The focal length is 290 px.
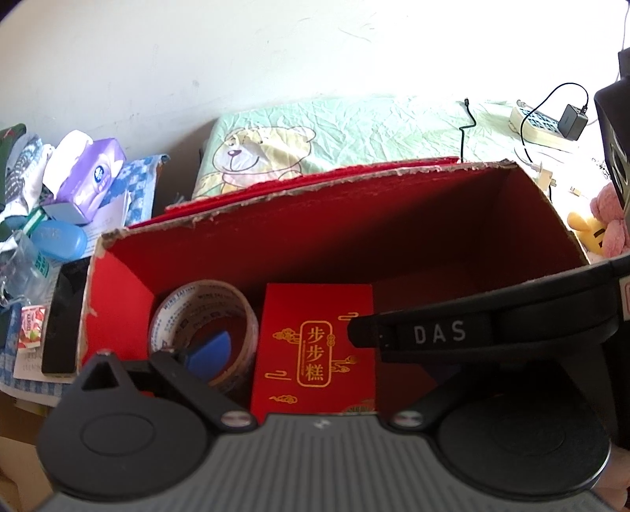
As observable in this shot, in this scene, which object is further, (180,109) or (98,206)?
(180,109)

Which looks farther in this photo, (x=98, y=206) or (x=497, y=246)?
(x=98, y=206)

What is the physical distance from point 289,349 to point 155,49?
1.675 feet

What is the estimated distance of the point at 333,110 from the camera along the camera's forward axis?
17.91 inches

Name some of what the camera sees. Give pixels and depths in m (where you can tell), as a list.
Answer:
- carton (319, 347): 0.191 m
- blue case (59, 240)
- purple tissue pack (85, 177): 0.322 m

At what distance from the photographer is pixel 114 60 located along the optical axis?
316 mm

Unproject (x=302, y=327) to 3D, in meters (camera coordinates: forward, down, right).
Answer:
(0.199, 0.045, -0.016)

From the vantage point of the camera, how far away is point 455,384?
0.243ft

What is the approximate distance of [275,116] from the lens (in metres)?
0.448

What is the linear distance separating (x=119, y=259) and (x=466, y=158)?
0.438 m

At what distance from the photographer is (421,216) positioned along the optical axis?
20.2cm

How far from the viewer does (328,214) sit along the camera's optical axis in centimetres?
17.8

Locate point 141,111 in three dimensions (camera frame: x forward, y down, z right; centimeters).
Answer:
(41.9, -28.5, -34.9)

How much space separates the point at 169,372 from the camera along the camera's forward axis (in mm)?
77

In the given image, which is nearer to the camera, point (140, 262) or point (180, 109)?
point (140, 262)

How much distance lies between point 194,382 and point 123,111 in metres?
0.579

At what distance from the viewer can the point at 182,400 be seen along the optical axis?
0.069 metres

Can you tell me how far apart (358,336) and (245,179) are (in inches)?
11.05
